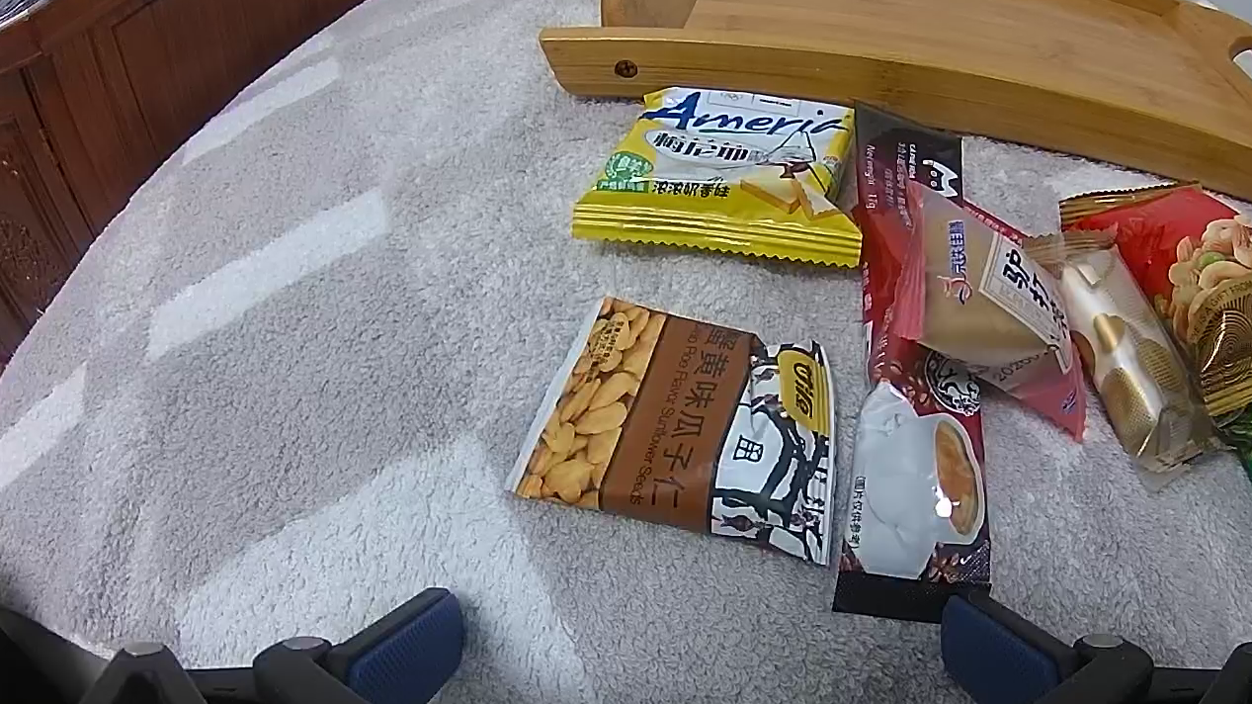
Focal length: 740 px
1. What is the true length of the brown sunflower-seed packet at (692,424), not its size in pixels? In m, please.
0.068
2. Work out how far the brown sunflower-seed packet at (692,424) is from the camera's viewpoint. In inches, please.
6.2
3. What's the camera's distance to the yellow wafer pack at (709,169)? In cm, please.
19.0
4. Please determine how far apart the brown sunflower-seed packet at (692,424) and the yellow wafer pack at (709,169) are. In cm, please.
7.6
